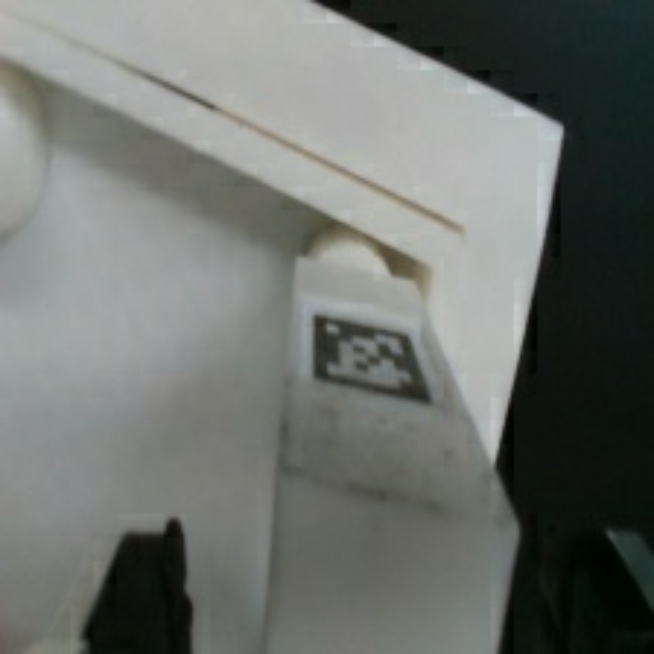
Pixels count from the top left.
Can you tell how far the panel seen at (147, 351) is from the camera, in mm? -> Roughly 158 millimeters
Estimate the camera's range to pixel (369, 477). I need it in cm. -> Roughly 6.0 centimeters
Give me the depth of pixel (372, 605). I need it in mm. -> Roughly 61 millimeters
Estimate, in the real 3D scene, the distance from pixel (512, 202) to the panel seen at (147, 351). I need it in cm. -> Roughly 11.8 centimeters
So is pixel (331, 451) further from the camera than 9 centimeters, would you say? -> No
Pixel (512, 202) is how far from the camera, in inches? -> Roughly 4.8 inches
